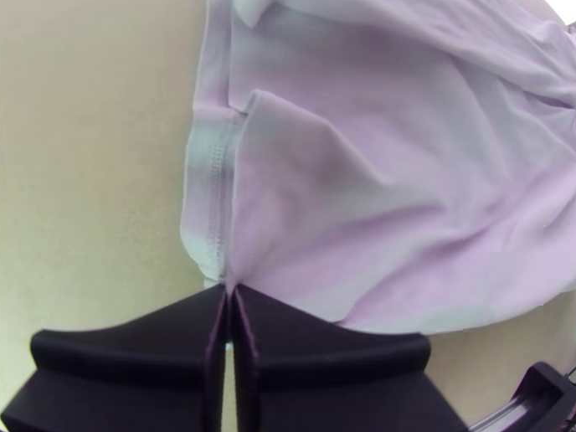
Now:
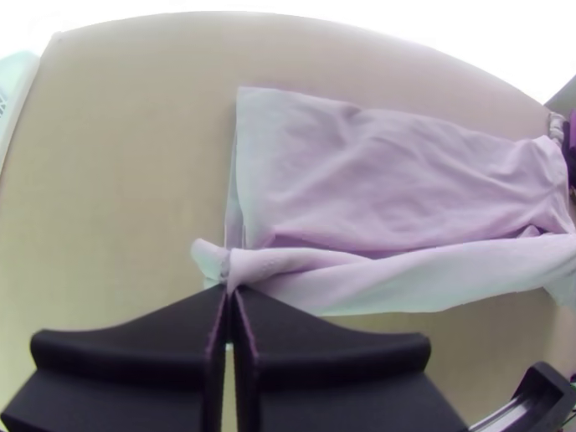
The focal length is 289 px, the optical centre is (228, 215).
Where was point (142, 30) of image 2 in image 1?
out of view
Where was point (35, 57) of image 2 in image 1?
out of view
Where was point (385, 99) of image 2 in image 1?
out of view
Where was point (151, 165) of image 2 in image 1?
out of view
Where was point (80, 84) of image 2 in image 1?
out of view
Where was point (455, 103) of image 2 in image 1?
out of view
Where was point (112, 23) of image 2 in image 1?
out of view
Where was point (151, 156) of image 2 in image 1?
out of view
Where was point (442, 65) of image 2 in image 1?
out of view
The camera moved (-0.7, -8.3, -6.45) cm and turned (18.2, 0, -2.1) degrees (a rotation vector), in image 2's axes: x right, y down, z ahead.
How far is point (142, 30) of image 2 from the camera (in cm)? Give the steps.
In image 1: out of view, so can't triangulate
Estimated depth ≈ 30.9 cm
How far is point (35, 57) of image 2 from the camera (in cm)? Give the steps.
In image 1: out of view, so can't triangulate
Estimated depth ≈ 29.1 cm
